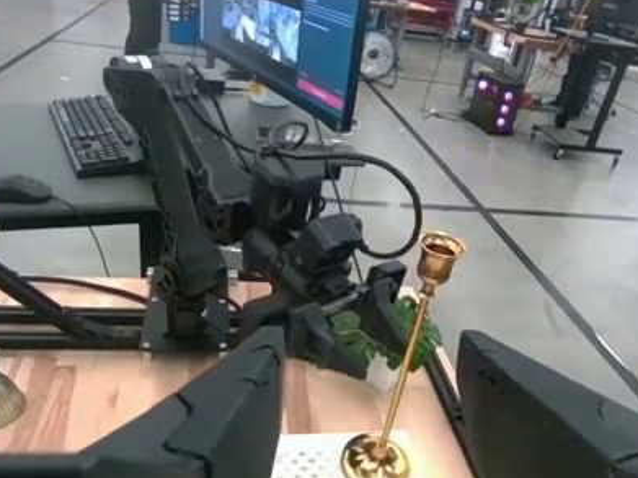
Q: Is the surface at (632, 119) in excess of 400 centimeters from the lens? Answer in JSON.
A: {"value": true}
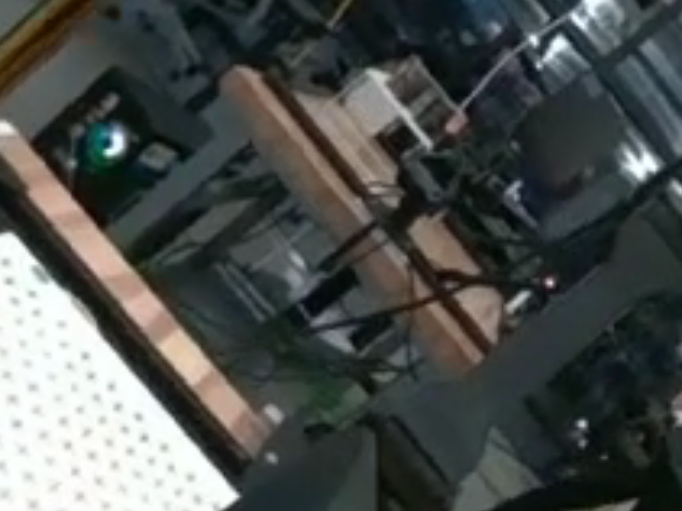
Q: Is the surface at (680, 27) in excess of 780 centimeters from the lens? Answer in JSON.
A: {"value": false}
